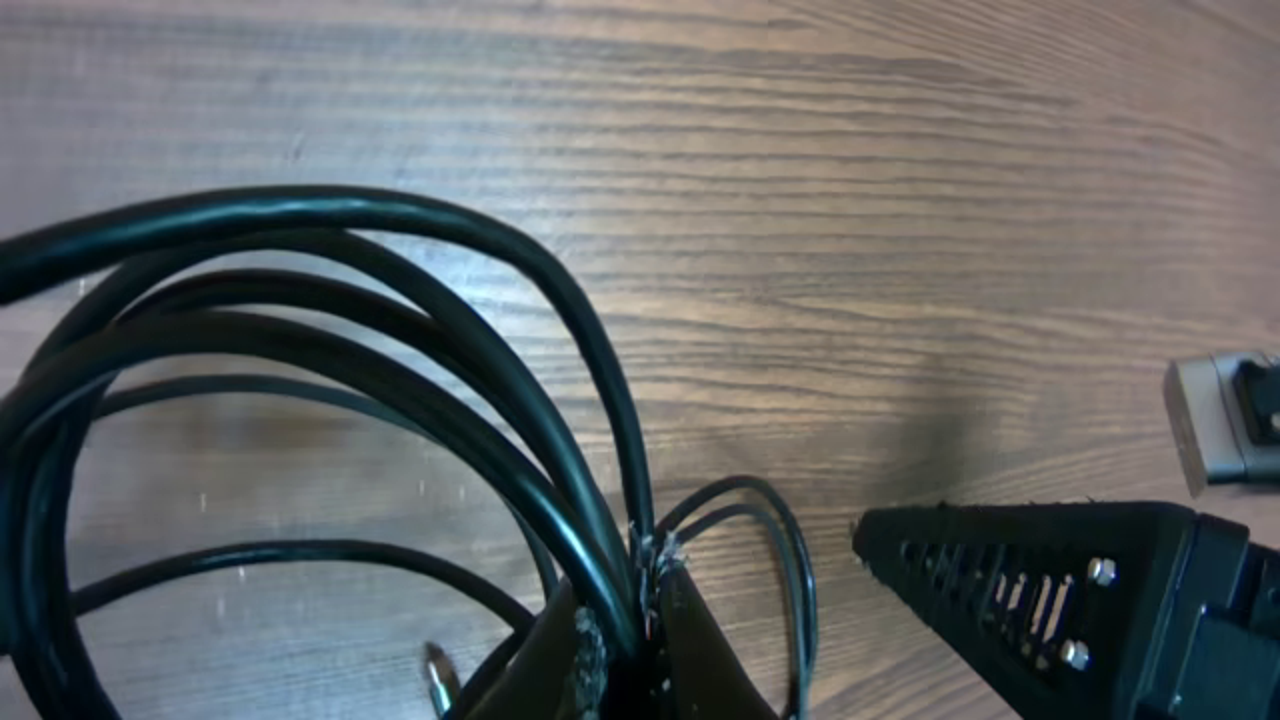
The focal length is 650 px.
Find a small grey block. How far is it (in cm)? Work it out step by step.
Location: (1217, 421)
Edges: (1222, 355), (1222, 483)
Span in pixels = 483 - 355 = 128 px
Actual span ~ 3.8 cm
Distance from the camera = focal length * actual span / span in pixels = 650 * 3.8 / 128 = 19.3 cm
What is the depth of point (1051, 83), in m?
0.353
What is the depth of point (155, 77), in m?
0.176
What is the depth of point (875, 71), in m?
0.295
